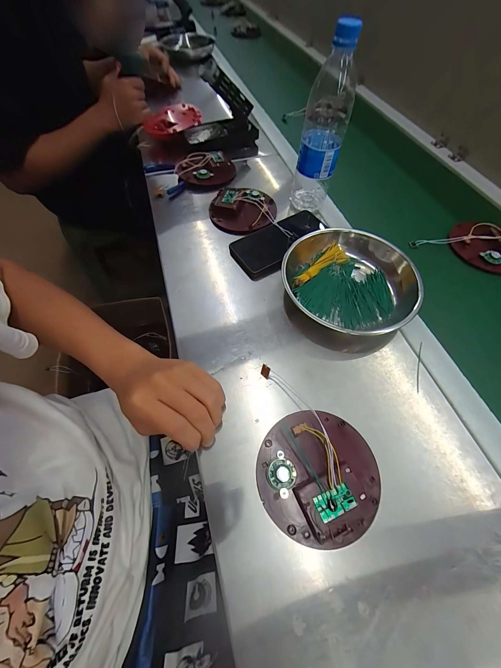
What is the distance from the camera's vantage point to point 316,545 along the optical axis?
0.778 ft

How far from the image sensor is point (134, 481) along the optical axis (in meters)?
0.333

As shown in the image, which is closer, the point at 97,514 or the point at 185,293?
the point at 97,514

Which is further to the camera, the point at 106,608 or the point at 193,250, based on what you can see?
the point at 193,250

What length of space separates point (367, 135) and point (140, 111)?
0.556 metres

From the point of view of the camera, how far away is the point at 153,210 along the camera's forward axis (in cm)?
51.3

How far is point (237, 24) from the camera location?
992 mm

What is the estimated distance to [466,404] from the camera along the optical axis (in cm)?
30.7

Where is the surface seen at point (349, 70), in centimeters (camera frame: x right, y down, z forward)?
(12.8, -33.9, 33.4)

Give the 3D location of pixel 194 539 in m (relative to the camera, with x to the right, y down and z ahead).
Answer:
(-0.076, 0.279, 0.351)

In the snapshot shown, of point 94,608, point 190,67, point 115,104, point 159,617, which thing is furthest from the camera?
point 190,67

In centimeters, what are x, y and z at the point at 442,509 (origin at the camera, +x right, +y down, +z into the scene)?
(18.8, 17.2, 25.4)

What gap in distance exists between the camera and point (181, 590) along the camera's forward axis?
0.322 metres

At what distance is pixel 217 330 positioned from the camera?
15.46 inches

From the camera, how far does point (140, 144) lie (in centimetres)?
63.1

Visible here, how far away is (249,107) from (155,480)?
72.9cm

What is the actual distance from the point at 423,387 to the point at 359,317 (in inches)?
4.56

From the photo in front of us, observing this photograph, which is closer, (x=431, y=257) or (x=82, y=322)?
(x=82, y=322)

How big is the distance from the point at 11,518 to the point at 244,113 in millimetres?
776

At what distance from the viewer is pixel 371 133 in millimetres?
535

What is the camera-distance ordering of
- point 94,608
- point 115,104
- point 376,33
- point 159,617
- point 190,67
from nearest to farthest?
1. point 94,608
2. point 159,617
3. point 376,33
4. point 115,104
5. point 190,67

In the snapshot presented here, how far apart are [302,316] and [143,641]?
43.3 cm

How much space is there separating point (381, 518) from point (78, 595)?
1.033 ft
